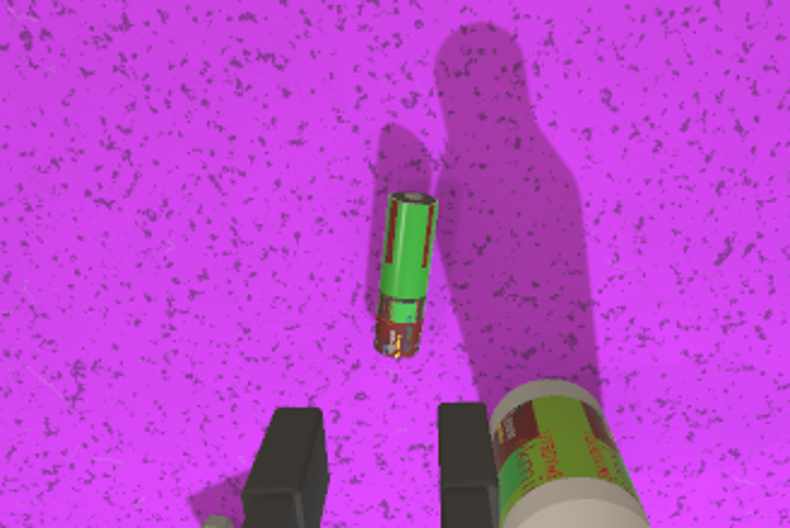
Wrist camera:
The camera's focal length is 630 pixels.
hand lined up w/ the battery to within 1.8 inches?
yes
how far should the hand go to the side and up or down to be in front of pixel (615,75)
Roughly is fine. Reply in plain English.
3 inches to the right and 2 inches up.
Say how far the tool tip is from pixel (540,480). Roughly is fine. Reply in plain English.
Estimated at 6 inches.
